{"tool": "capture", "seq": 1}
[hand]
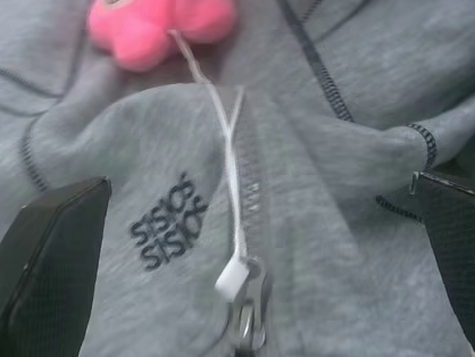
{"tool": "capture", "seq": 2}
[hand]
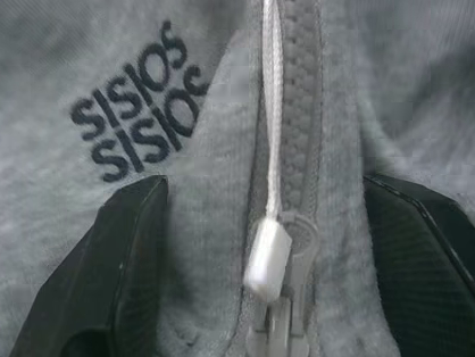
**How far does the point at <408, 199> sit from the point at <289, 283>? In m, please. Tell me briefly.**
Just about 0.026 m.

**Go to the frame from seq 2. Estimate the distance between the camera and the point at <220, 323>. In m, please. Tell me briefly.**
I'd estimate 0.086 m.

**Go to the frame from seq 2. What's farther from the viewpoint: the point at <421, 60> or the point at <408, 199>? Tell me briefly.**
The point at <421, 60> is further away.

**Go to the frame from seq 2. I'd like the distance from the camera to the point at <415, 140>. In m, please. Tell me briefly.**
Roughly 0.104 m from the viewpoint.

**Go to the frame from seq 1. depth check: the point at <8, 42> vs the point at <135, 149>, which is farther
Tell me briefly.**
Farther: the point at <8, 42>

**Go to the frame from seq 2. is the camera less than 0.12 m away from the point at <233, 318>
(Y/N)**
Y

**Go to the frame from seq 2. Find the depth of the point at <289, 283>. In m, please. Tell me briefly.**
Its depth is about 0.082 m.

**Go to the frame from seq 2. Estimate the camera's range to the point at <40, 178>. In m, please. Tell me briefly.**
About 0.106 m.

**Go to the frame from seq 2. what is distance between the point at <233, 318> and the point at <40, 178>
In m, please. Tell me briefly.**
~0.058 m

